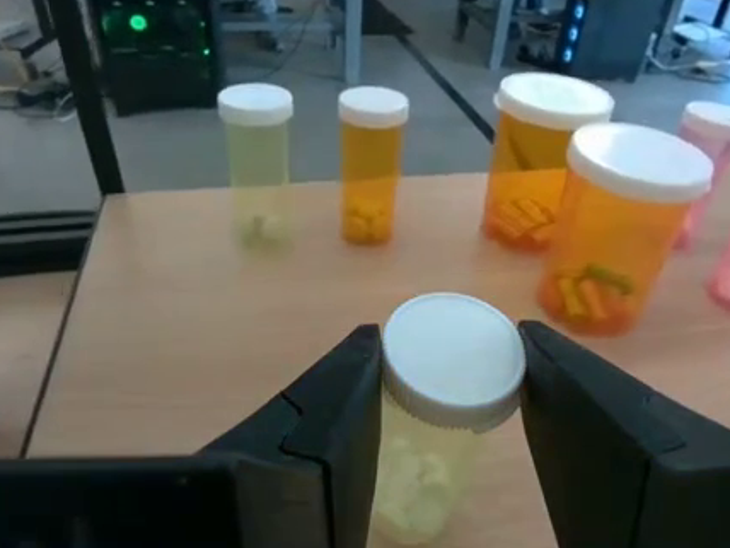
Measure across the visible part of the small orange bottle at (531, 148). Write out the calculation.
Actual span ≈ 7.3 cm
Opposite edges: (490, 236), (566, 77)
Span in pixels = sqrt((566 - 490)^2 + (236 - 77)^2) = 176 px
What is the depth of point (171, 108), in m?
2.505
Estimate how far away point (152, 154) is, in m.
2.142
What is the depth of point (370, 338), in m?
0.097
